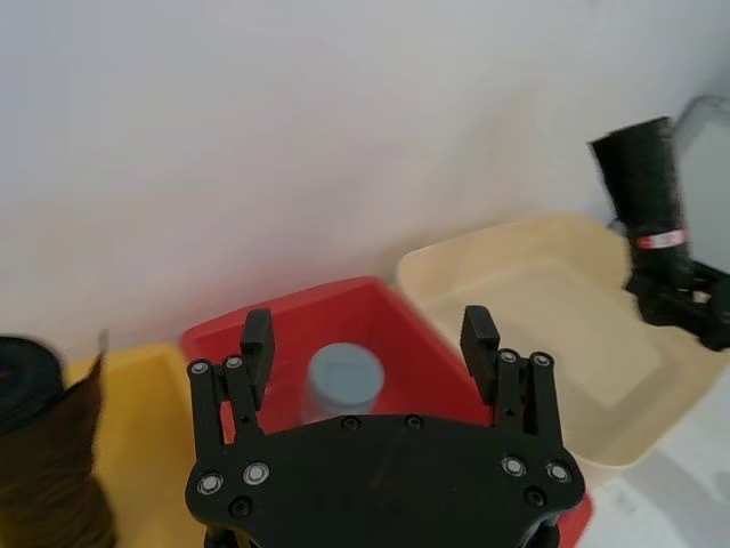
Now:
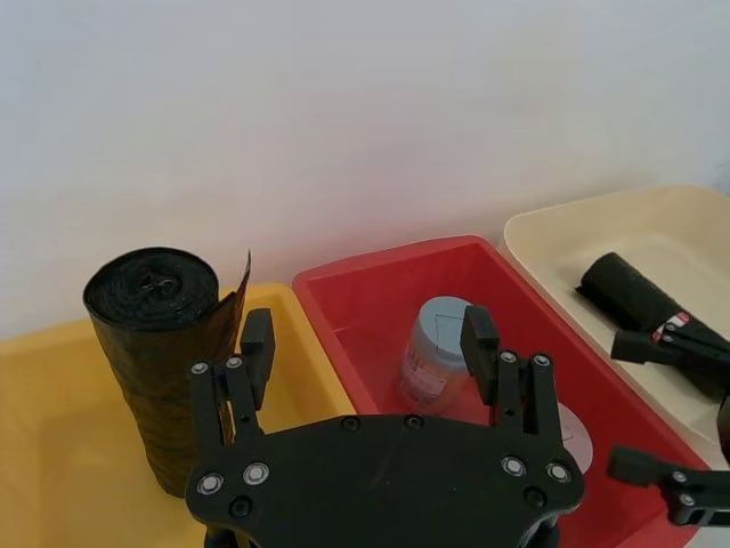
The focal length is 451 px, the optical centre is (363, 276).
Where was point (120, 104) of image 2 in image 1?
out of view
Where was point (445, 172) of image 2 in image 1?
[335, 218]
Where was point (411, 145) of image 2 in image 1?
[297, 195]
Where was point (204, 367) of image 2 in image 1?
on the gripper
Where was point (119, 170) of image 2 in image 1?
out of view
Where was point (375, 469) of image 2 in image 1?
on the gripper
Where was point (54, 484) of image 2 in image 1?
out of view
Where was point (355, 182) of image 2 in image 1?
[242, 233]
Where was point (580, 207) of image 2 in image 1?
[469, 241]
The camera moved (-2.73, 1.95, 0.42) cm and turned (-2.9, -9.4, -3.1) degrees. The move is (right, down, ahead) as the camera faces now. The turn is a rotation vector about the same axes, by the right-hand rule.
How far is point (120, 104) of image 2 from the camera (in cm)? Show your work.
Match in image 1: out of view, so can't triangulate
Depth by eye ~ 23.6 cm
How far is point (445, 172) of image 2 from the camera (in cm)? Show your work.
Match in image 1: (335, 218)
Lens distortion: small
Without the rotation = (335, 218) rotated by (2.9, 9.4, 3.1) degrees = (413, 195)
Parallax in x = 413 - 445 = -32 px
Pixels from centre = 413 - 363 = 50 px
Depth = (focal length * move right - pixels from centre * move ahead) / parallax = (451 * (-2.73) - 50 * 0.42) / (-32) = (-1231.23 - 21) / (-32) = -1252.23 / (-32) = 39.1 cm
